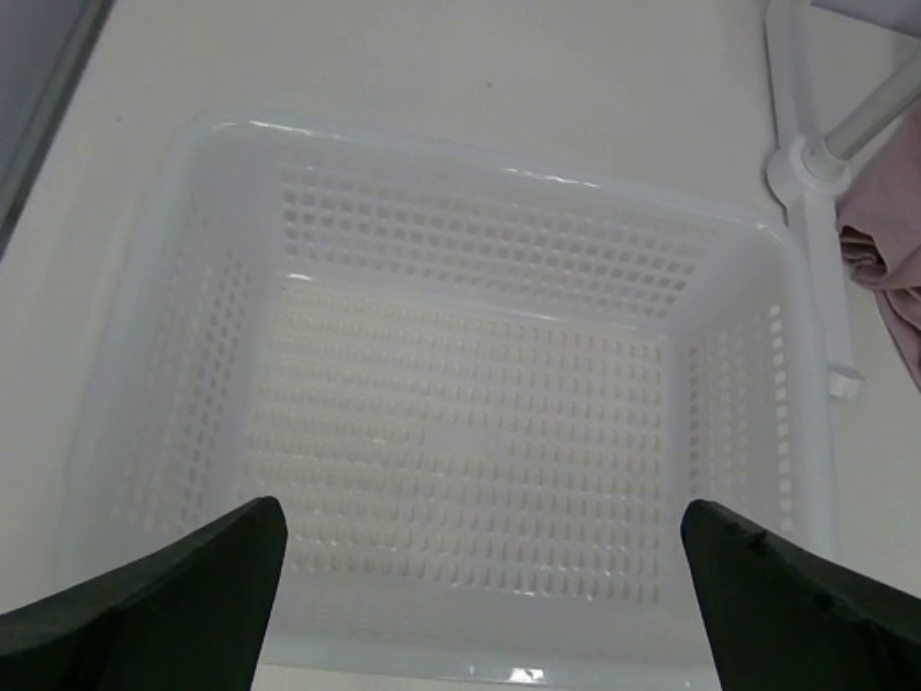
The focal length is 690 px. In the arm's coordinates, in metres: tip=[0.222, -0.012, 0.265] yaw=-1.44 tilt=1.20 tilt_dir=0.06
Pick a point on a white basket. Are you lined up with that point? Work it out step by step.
White basket: pixel (485, 364)
Where the gripper would land if it went straight down: (409, 603)
Offset right in the image ≈ 0.041 m
Offset up in the image ≈ 0.149 m
Image right, in the arm's axes = (cos(yaw), sin(yaw)) = (cos(-1.44), sin(-1.44)) = (0.130, -0.991)
Image up, in the arm's axes = (-sin(yaw), cos(yaw)) = (0.991, 0.130)
Move = offset right * image right + offset up * image up = 0.041 * (0.130, -0.991) + 0.149 * (0.991, 0.130) = (0.153, -0.021) m
Goal = tip + move = (0.222, -0.012) + (0.153, -0.021) = (0.375, -0.033) m
Distance to move = sqrt(0.153^2 + (-0.021)^2) = 0.154 m
Lined up (within 0.02 m)? 0.154 >= 0.02, so no
